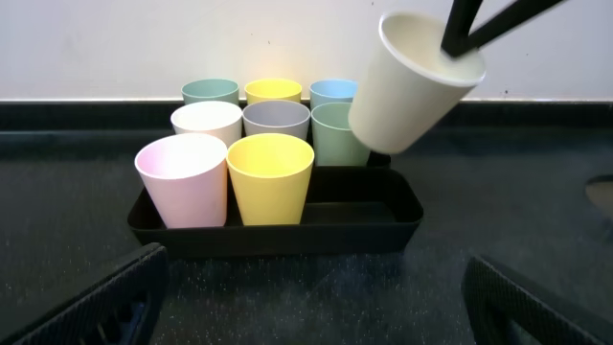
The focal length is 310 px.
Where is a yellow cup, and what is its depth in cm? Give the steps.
Location: (269, 158)
Endpoints: (270, 133), (270, 223)
Apparent size = 223 - 133 = 90 px
Actual size ≈ 8.4 cm
Distance from the camera = focal length · actual size / apparent size = 310 · 8.4 / 90 = 28.9 cm
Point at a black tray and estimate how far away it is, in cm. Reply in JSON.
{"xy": [362, 214], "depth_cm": 33.5}
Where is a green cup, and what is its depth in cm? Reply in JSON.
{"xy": [341, 149], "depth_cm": 32.6}
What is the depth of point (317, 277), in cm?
27.1
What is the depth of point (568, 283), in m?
0.271
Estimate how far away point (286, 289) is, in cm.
26.0
